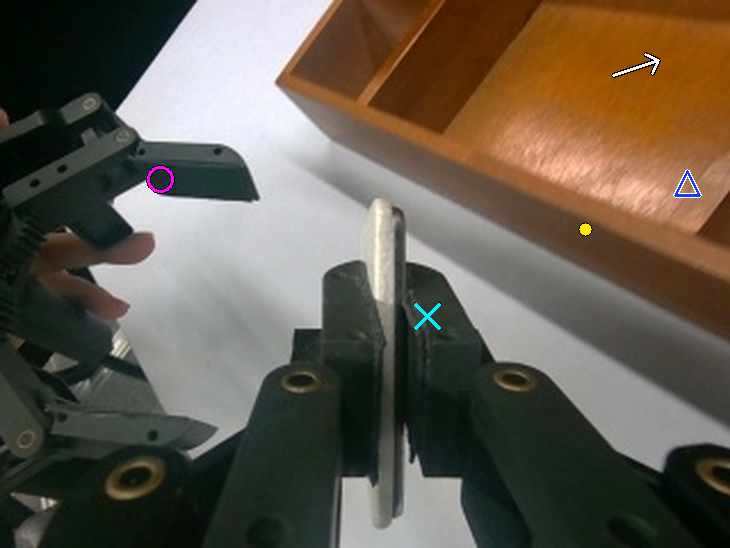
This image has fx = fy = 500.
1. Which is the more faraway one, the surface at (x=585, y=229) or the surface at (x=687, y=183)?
the surface at (x=687, y=183)
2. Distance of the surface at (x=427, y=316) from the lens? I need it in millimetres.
86 mm
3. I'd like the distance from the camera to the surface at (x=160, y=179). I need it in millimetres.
175 mm
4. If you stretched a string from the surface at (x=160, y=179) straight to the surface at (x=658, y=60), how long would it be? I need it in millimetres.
196 mm
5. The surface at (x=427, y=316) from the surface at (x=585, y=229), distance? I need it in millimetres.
84 mm
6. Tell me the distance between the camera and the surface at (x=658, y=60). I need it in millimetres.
200 mm
